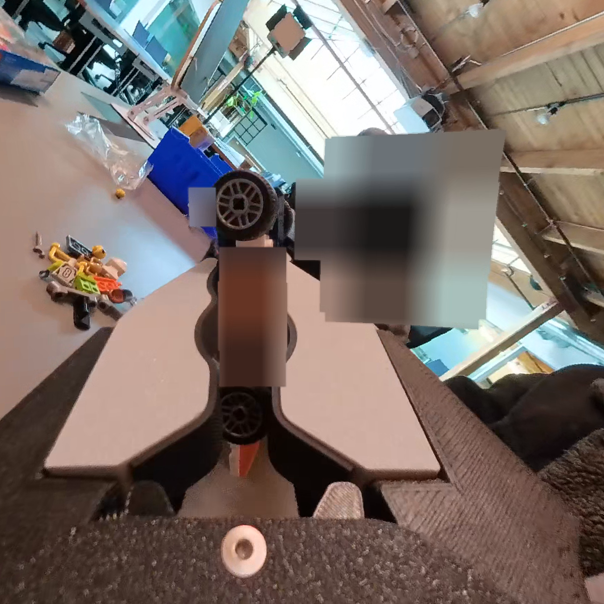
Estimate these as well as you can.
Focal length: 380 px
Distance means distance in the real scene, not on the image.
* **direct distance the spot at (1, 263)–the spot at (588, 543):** 0.45 meters
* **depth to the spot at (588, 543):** 0.31 meters
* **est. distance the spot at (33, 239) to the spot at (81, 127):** 0.31 meters
